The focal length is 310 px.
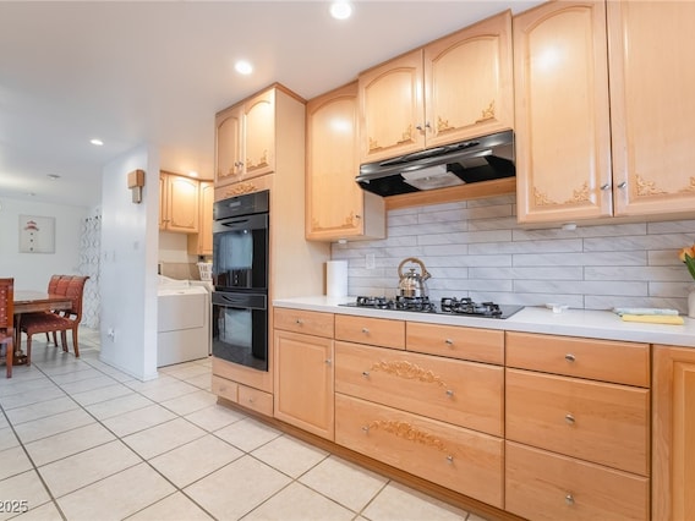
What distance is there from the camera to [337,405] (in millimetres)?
1823

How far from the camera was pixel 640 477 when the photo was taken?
107 centimetres

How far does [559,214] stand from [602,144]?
0.33m

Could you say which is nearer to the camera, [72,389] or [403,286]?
[403,286]

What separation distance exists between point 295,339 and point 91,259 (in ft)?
21.1

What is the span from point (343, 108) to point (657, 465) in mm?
2396

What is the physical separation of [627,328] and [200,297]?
3921 millimetres

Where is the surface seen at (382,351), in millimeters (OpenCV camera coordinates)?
(185, 484, 1663)

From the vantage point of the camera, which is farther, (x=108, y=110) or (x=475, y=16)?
(x=108, y=110)

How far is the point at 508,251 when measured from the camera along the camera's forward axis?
6.17 feet

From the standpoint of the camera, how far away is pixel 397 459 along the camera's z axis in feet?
5.23

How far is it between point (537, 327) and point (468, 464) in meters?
0.69

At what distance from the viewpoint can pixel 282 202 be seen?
224 centimetres

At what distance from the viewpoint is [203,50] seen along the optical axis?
74.2 inches

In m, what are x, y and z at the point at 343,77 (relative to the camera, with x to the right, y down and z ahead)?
(-0.03, -1.26, 2.16)

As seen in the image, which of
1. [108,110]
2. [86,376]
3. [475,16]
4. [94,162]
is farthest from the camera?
[94,162]

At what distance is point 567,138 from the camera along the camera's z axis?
4.78 ft

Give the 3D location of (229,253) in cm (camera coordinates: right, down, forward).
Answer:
(-91, -5, 242)

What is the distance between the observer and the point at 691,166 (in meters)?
1.22

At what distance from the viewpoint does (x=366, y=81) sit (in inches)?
81.0

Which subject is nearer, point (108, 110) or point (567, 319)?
point (567, 319)

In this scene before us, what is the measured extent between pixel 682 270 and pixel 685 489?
0.95 meters

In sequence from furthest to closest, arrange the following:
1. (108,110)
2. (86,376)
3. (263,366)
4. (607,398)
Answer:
(86,376)
(108,110)
(263,366)
(607,398)
